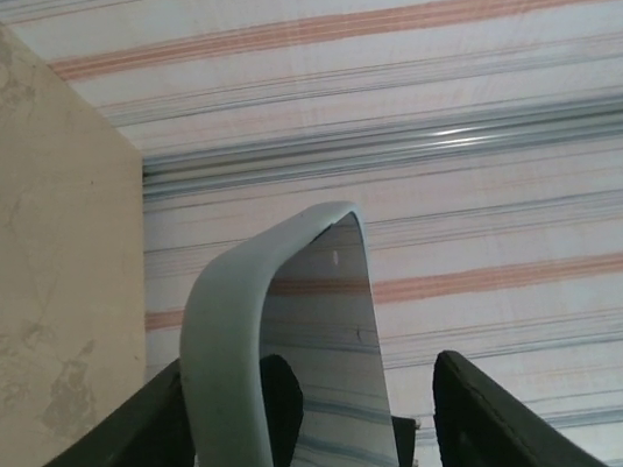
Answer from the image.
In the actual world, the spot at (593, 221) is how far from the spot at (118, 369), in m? 0.77
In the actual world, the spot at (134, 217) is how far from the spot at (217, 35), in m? 0.33
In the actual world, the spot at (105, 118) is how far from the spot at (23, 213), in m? 0.24
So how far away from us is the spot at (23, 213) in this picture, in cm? 44
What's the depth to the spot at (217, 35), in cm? 50
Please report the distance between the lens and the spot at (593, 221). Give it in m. 0.76
